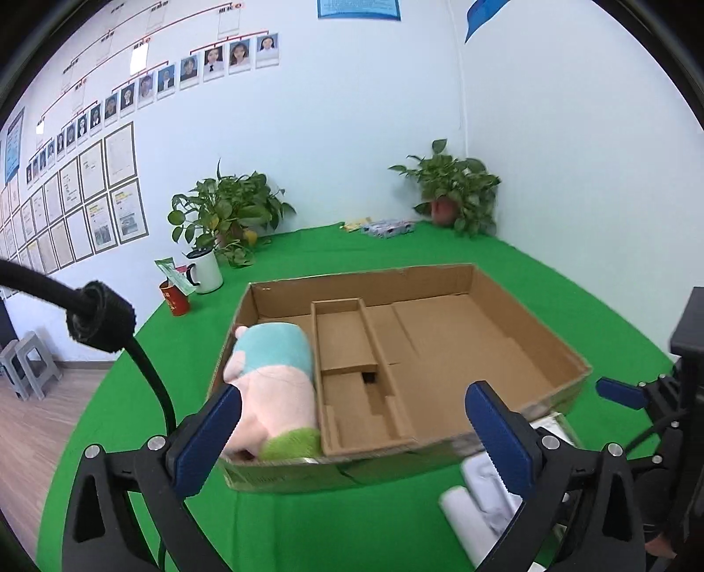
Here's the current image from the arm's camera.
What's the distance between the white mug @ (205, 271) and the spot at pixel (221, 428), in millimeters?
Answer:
671 mm
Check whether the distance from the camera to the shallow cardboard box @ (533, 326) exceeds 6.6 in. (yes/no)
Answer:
Yes
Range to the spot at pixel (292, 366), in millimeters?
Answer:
266 mm
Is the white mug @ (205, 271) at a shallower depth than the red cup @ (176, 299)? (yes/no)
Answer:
No
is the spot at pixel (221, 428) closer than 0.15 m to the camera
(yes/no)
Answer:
Yes
